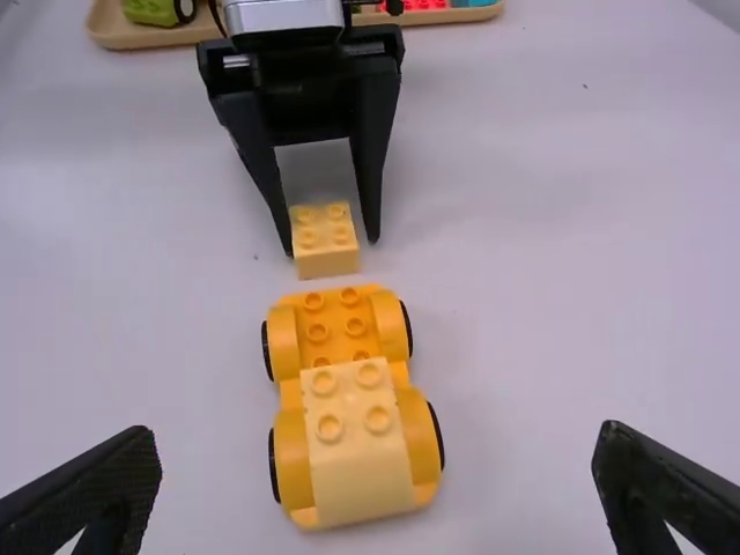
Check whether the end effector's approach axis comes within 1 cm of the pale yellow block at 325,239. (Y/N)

N.

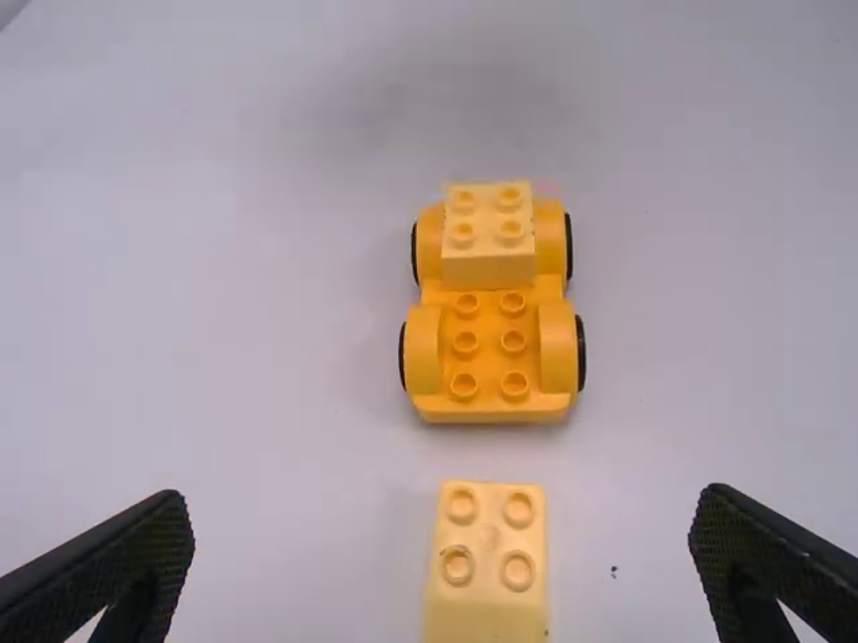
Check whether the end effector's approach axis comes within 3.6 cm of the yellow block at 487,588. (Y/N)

N.

